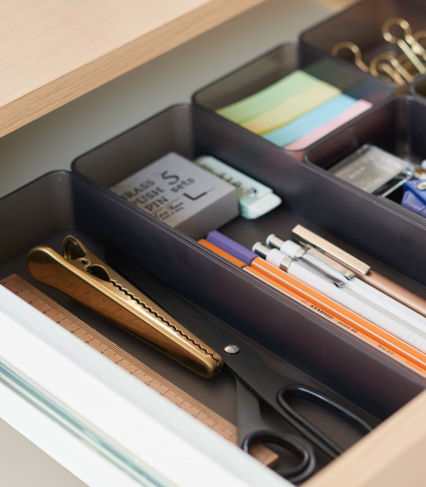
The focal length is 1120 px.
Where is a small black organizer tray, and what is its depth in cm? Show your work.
Pixel: (281, 69)
Edges: (194, 94), (383, 81)
Span in pixels = sqrt((383 - 194)^2 + (94 - 81)^2) = 189 px
True span: about 11.2 cm
Depth = focal length * true span / span in pixels = 1120 * 11.2 / 189 = 66.4 cm
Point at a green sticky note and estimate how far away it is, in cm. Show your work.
Pixel: (268, 97)
Edges: (225, 117), (313, 76)
Span in pixels = sqrt((313 - 225)^2 + (117 - 76)^2) = 97 px
True span: about 5.8 cm
Depth = focal length * true span / span in pixels = 1120 * 5.8 / 97 = 67.0 cm
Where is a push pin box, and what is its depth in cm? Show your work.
Pixel: (180, 195)
Edges: (123, 179), (239, 213)
Span in pixels = sqrt((239 - 123)^2 + (213 - 179)^2) = 121 px
True span: about 6.4 cm
Depth = focal length * true span / span in pixels = 1120 * 6.4 / 121 = 59.2 cm
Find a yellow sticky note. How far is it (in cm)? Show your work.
Pixel: (292, 107)
Edges: (249, 129), (335, 87)
Span in pixels = sqrt((335 - 249)^2 + (129 - 87)^2) = 96 px
True span: about 5.6 cm
Depth = focal length * true span / span in pixels = 1120 * 5.6 / 96 = 65.3 cm
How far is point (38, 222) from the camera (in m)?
0.597
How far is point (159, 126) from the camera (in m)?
0.629
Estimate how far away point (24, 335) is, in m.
0.451
